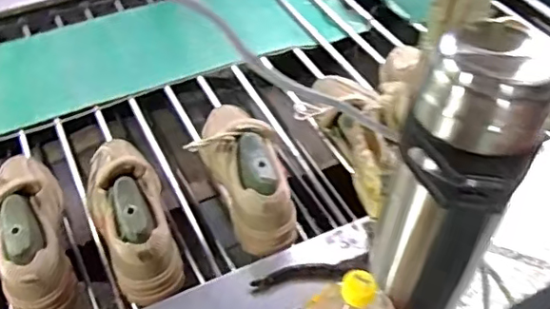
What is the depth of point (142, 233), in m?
0.773
